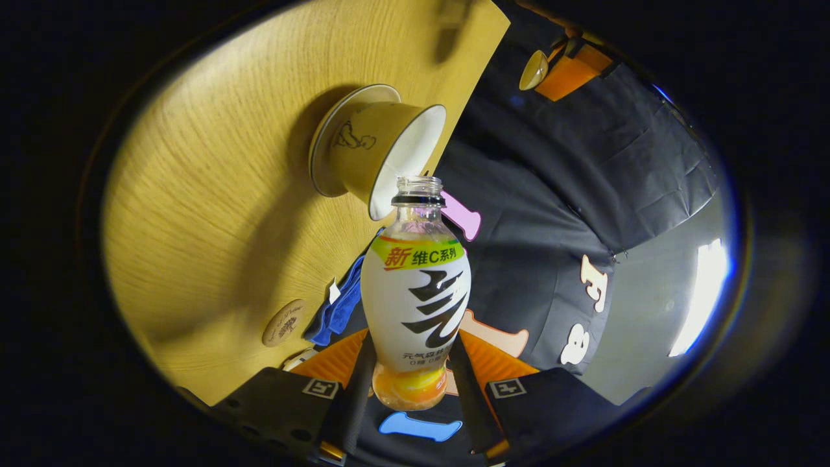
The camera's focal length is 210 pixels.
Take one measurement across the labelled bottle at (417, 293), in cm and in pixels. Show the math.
Physical span ≈ 4.8 cm
Edges: (362, 293), (469, 293)
Span in pixels = 469 − 362 = 107 px
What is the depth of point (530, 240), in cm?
72.5
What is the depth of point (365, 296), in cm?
9.0
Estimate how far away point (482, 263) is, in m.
0.664
